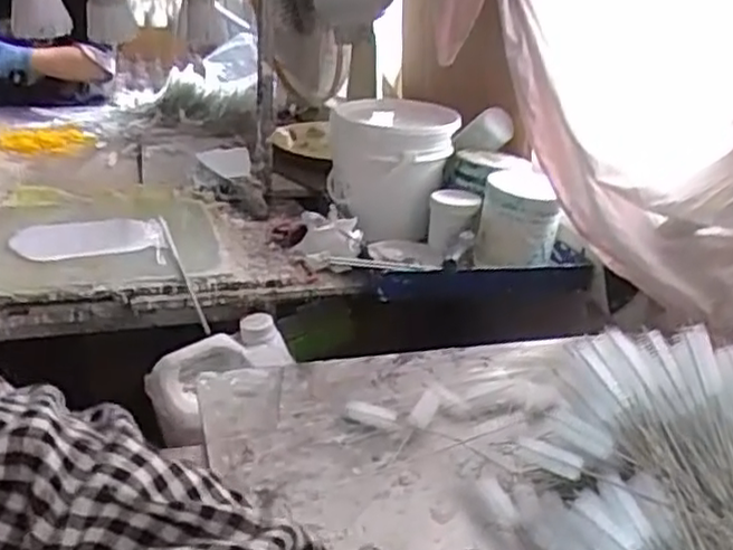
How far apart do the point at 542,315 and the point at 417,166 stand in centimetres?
28.9

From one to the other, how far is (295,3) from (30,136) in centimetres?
60.8

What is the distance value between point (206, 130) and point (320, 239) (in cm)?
63.2

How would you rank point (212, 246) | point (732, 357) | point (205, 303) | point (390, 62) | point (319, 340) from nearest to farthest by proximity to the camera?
point (732, 357) → point (205, 303) → point (212, 246) → point (319, 340) → point (390, 62)

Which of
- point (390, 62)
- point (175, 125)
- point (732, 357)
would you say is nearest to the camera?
point (732, 357)

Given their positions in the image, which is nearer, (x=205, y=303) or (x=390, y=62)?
(x=205, y=303)

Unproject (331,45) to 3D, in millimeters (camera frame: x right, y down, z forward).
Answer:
(-61, -397, 1326)

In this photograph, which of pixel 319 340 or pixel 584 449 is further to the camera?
pixel 319 340

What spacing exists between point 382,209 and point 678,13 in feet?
1.841

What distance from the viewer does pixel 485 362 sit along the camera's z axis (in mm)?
850

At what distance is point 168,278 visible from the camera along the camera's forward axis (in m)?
0.980

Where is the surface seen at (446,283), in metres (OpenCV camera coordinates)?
(0.109, 0.011, 1.043)

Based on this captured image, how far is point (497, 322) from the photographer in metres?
1.146

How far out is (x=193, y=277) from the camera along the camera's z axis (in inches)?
38.80

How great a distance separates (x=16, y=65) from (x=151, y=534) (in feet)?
4.994

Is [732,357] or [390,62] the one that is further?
[390,62]

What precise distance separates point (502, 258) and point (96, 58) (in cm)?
96.2

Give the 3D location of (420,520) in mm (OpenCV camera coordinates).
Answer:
(45, 203, 634)

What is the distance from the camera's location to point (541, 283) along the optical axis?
3.511 ft

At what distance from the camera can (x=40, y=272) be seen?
964 mm

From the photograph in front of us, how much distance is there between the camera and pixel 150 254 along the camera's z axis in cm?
104.9

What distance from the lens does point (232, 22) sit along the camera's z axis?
2.327 metres

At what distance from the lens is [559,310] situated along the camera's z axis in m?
1.124
